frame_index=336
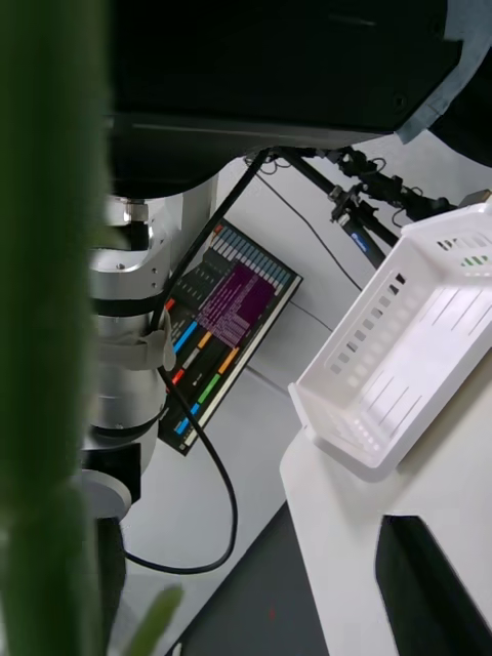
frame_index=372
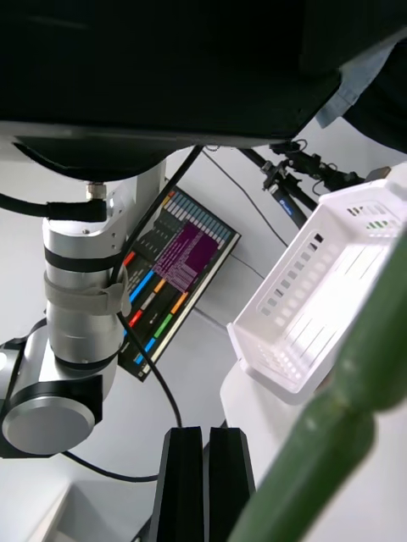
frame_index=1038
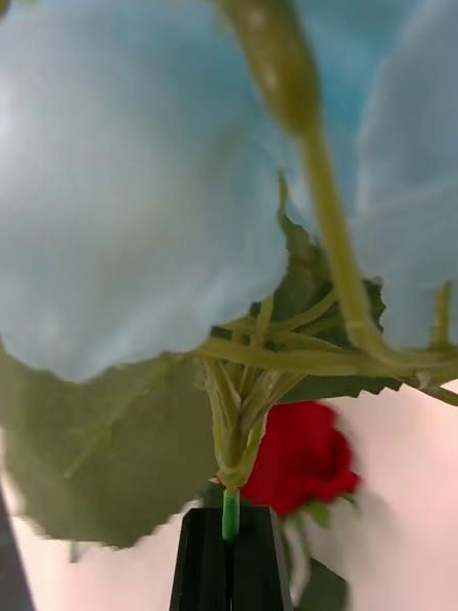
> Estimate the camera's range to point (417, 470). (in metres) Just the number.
0.21
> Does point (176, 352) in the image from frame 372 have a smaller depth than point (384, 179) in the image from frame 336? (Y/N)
N
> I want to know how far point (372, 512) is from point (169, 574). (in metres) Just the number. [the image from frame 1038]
0.19
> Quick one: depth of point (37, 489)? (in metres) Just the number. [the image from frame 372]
2.47
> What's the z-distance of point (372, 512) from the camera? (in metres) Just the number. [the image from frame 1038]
0.22
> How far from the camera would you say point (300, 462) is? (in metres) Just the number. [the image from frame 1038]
0.21
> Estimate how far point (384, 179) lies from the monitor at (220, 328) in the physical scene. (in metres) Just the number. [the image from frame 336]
1.22
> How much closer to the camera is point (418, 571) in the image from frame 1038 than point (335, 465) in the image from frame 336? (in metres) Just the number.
0.48
